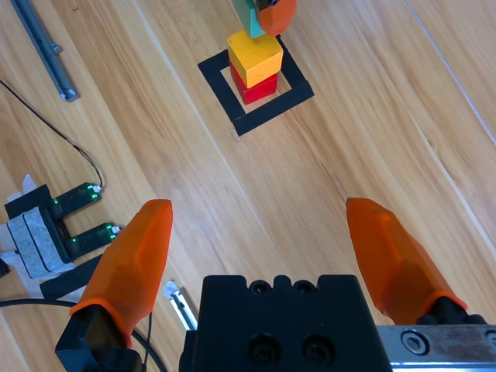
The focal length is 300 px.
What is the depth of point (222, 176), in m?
0.36
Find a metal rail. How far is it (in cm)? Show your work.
Position in the image: (43, 48)
Endpoints: (38, 52), (55, 43)
Apparent span = √((55 - 38)² + (52 - 43)²) = 19 px
Actual span ≈ 2.2 cm
Distance from the camera = focal length × actual span / apparent span = 300 × 2.2 / 19 = 34.7 cm
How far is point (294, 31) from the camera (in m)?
0.36
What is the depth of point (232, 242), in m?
0.35
